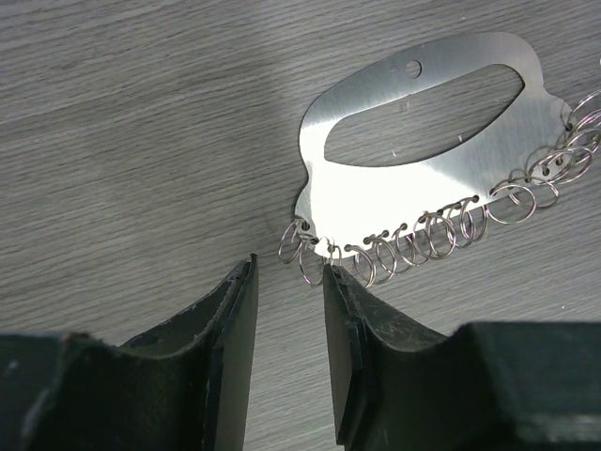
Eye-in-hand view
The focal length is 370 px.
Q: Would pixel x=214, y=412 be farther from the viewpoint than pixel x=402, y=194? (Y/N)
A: N
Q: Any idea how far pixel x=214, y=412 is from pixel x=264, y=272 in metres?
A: 0.112 m
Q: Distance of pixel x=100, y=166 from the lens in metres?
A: 0.161 m
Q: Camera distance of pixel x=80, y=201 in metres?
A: 0.163 m
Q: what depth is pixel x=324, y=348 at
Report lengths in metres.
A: 0.200 m
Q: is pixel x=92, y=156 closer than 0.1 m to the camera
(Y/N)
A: N
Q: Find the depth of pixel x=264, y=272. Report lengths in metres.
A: 0.184 m
